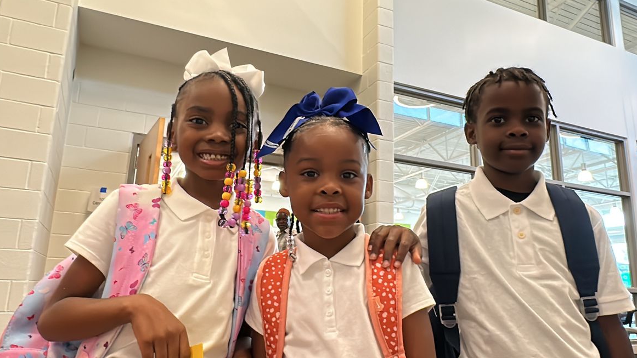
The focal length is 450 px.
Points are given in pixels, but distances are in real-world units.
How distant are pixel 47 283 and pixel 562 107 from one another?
561cm

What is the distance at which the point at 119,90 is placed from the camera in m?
3.43

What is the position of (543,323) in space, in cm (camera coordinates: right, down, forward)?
(52, 33, 104)

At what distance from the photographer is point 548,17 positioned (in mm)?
5656

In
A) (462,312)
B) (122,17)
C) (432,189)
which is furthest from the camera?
(432,189)

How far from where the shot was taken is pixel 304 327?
99 centimetres

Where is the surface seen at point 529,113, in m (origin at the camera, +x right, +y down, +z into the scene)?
(0.54, -0.17, 1.16)

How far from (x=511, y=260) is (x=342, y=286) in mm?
443

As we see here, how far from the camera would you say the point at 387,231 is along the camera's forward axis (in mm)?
1081

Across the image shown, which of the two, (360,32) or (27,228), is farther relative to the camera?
(360,32)

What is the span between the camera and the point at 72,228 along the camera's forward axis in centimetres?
310

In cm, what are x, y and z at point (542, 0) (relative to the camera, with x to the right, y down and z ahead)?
(279, -222, 560)

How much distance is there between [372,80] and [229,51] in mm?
1108

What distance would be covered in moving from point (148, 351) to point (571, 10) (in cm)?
676

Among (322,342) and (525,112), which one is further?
(525,112)

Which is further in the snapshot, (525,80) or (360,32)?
(360,32)

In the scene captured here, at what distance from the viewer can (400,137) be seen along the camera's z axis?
456 cm

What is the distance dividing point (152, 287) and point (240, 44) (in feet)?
8.62

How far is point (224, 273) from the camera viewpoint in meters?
1.05

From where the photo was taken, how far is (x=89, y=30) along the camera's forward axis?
10.3 ft

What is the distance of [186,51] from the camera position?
341cm

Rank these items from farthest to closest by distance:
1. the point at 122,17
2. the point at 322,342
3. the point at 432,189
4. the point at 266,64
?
the point at 432,189 → the point at 266,64 → the point at 122,17 → the point at 322,342

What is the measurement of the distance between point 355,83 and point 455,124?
5.37 ft
